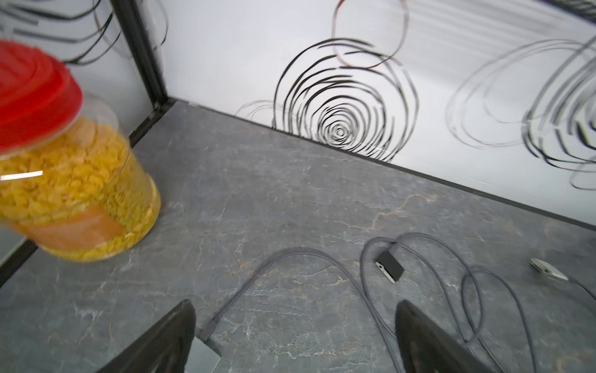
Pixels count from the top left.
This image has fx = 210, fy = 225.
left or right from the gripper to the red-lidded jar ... left
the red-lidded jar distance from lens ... 204 mm
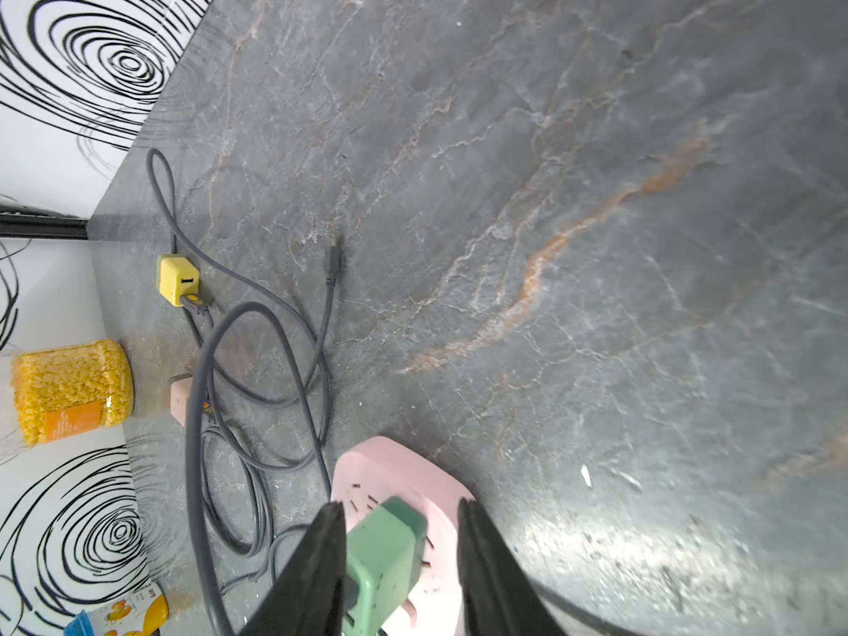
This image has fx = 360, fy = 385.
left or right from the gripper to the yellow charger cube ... left
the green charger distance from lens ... 171 mm
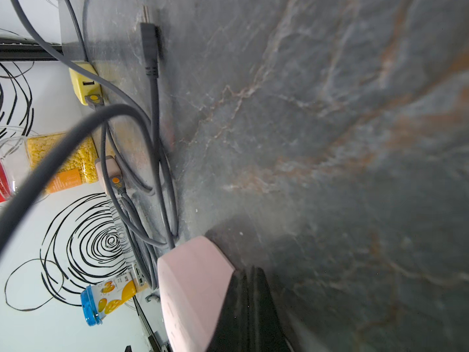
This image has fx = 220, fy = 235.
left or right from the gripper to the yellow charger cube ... left
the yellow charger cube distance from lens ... 284 mm
